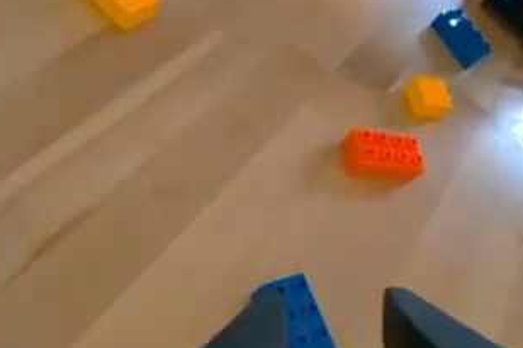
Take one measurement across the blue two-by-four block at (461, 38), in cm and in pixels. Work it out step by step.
Real size ≈ 6.4 cm
Endpoints: (442, 14), (479, 60)
Apparent size = √((479 − 442)² + (60 − 14)²) = 59 px
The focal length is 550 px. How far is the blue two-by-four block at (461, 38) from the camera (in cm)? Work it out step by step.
Distance from the camera = focal length × real size ÷ apparent size = 550 × 6.4 ÷ 59 = 59.7 cm
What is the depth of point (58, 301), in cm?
30.0
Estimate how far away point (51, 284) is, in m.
0.303
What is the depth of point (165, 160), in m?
0.372
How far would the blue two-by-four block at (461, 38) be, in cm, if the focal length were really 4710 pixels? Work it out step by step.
Distance from the camera = focal length × real size ÷ apparent size = 4710 × 6.4 ÷ 59 = 510.9 cm
